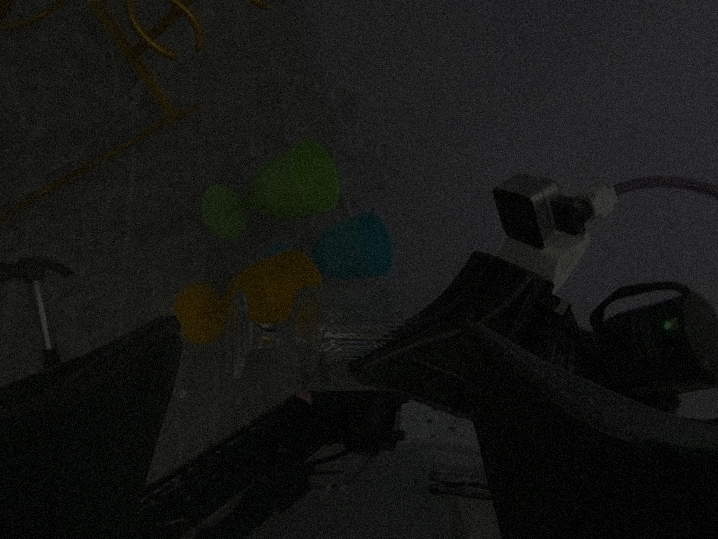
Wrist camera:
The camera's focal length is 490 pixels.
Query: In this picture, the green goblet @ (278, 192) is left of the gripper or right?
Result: left
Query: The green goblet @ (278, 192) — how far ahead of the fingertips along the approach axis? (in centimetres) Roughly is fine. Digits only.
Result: 33
